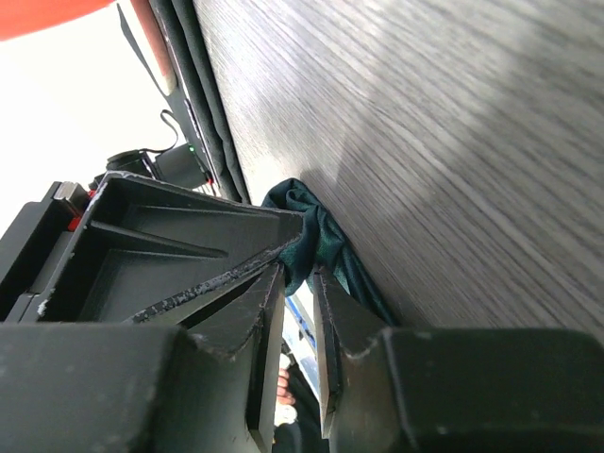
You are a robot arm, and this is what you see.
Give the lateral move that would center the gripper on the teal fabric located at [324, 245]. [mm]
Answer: right 11 millimeters
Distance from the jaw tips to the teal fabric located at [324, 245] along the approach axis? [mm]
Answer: 7 millimeters
